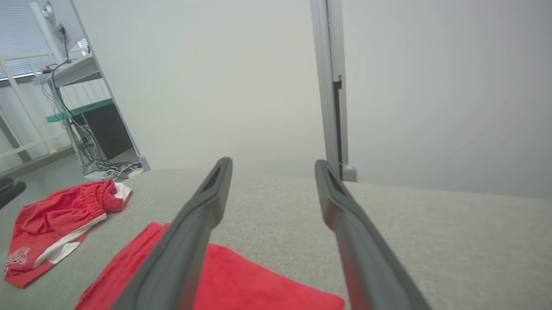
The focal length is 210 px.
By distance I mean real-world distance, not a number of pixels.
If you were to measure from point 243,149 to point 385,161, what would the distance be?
0.46 m

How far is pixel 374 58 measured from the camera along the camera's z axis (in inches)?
18.59

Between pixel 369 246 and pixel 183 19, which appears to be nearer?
pixel 369 246

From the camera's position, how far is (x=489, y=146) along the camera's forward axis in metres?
0.45

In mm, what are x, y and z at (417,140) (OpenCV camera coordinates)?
(348, -28, 510)

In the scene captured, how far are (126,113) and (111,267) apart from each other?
1.03 metres

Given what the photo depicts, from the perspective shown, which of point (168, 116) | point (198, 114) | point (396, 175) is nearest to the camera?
point (396, 175)

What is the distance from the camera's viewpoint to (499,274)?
170 mm

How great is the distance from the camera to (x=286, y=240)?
250mm

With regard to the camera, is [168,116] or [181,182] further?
[168,116]

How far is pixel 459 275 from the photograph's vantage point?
17.7cm

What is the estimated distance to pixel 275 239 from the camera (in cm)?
25.5

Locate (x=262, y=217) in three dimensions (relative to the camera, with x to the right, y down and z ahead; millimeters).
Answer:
(-17, 93, 296)

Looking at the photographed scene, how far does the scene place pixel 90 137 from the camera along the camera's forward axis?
1.66 m

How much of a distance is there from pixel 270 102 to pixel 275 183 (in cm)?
32.1

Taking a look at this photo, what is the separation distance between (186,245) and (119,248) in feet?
1.03

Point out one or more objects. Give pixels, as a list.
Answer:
- red garment (241,280)

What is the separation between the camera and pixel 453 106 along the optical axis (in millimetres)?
445
